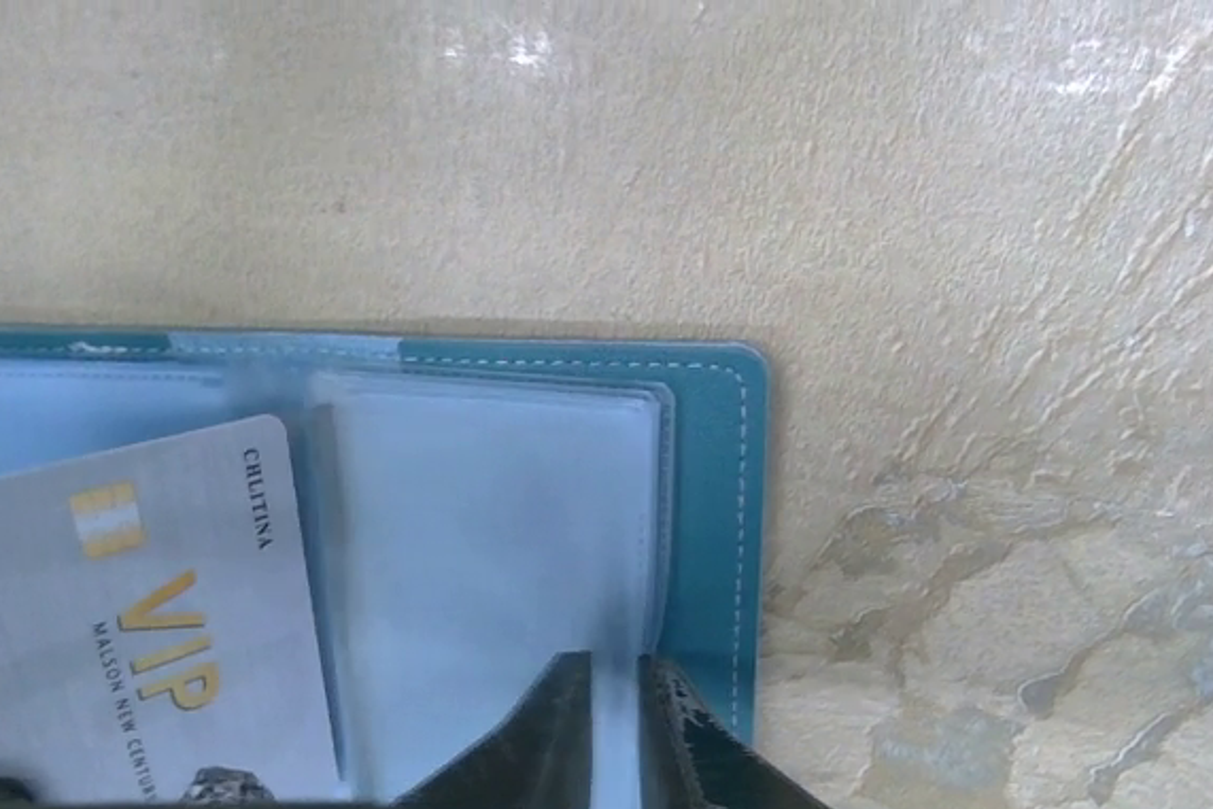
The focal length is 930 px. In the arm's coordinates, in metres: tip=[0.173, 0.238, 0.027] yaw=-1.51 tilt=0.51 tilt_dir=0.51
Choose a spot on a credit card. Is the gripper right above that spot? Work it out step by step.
Credit card: pixel (100, 574)
Where the gripper would land: (630, 653)
Gap right in the image ≈ -0.073 m
Gap up in the image ≈ 0.021 m
Image right, in the arm's axes = (cos(yaw), sin(yaw)) = (cos(-1.51), sin(-1.51)) = (0.061, -0.998)
Image up, in the arm's axes = (-sin(yaw), cos(yaw)) = (0.998, 0.061)
Move = gap right · image right + gap up · image up = -0.073 · (0.061, -0.998) + 0.021 · (0.998, 0.061) = (0.017, 0.074) m
Target = tip + move = (0.173, 0.238) + (0.017, 0.074) = (0.190, 0.312) m
Length of the move = √(0.017² + 0.074²) = 0.076 m
Lined up (within 0.02 m)? 0.076 ≥ 0.02, so no
